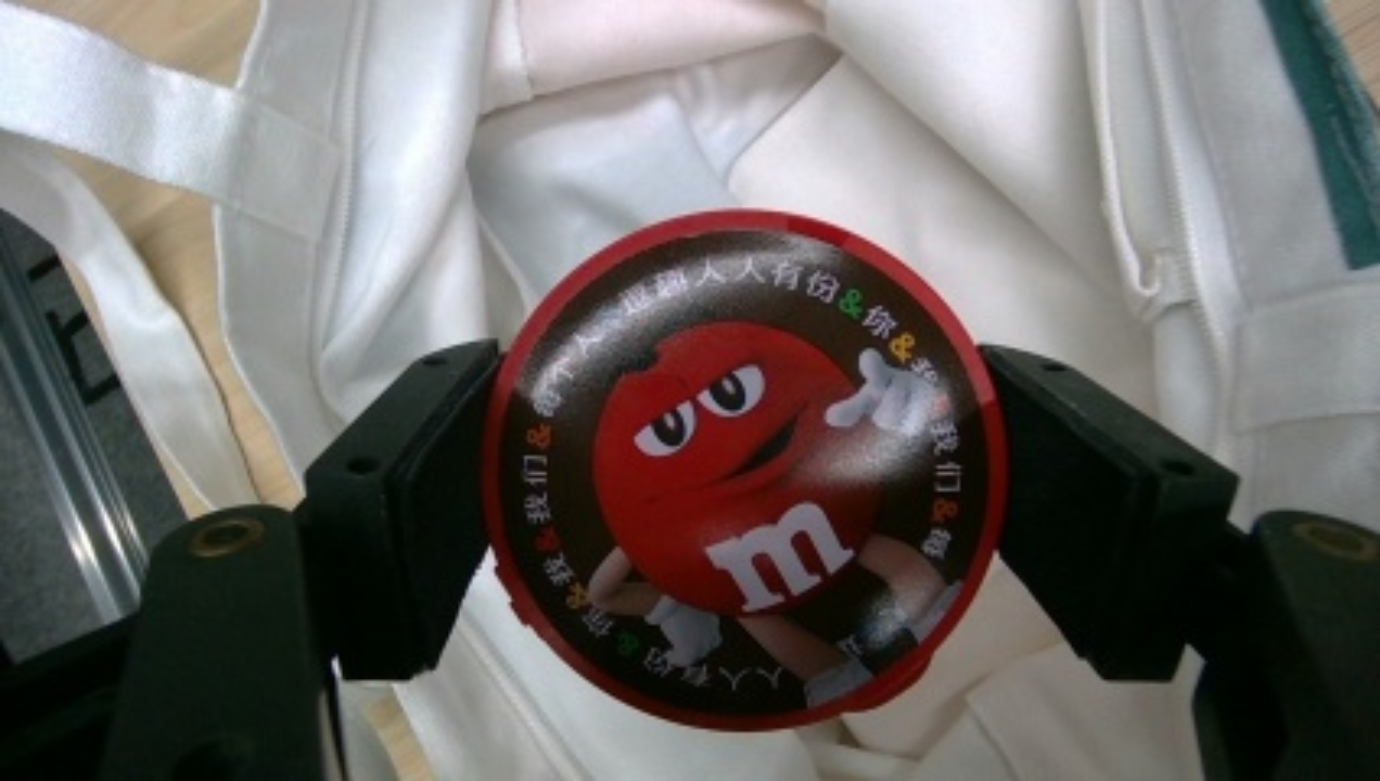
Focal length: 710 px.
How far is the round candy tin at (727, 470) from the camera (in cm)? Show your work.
True size: about 6.6 cm
Endpoints: (486, 470), (1004, 470)
Size in the image = 1004 - 486 = 518 px
Depth = focal length * true size / size in the image = 710 * 6.6 / 518 = 9.0 cm
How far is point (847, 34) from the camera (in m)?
0.189
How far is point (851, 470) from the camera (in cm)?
8.8
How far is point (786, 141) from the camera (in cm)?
22.2
